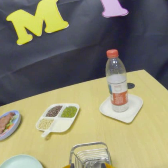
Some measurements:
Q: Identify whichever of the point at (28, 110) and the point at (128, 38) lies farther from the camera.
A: point at (128, 38)
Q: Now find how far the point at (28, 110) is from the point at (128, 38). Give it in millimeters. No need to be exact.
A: 782
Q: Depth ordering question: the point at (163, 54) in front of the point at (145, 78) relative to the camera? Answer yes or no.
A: No
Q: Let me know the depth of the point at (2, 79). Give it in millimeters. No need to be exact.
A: 815
